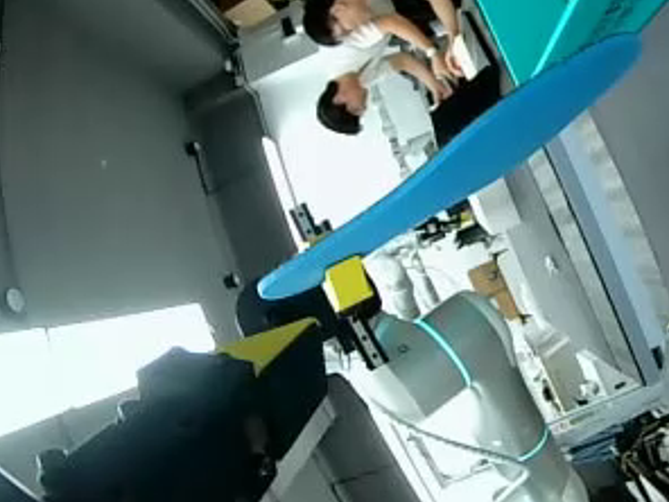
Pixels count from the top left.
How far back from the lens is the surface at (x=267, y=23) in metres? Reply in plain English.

Approximately 4.94 m.

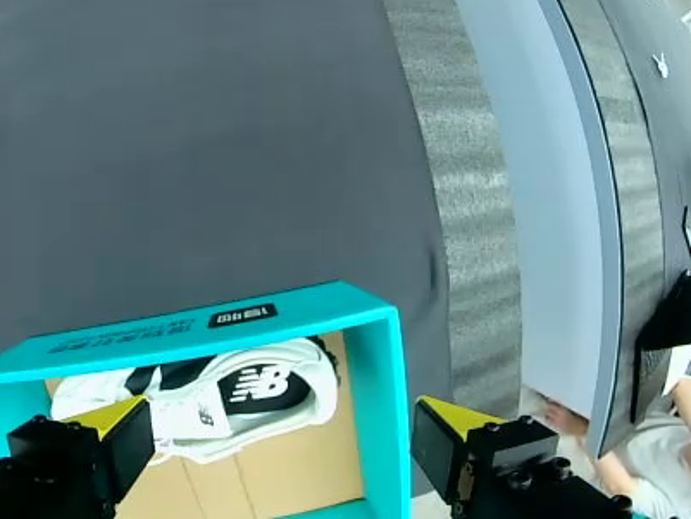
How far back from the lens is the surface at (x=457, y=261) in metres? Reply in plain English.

Approximately 0.43 m.

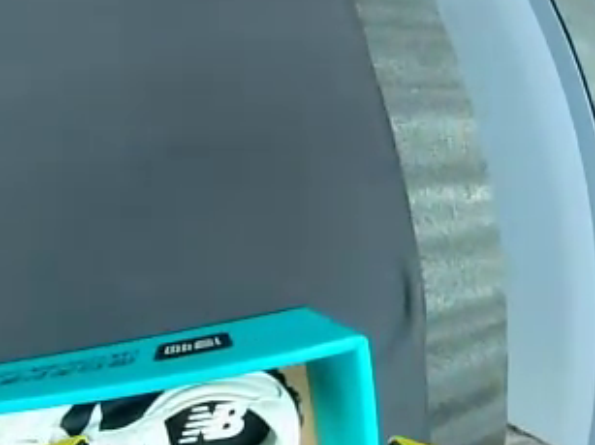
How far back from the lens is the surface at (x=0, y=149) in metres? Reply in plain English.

Approximately 0.32 m.

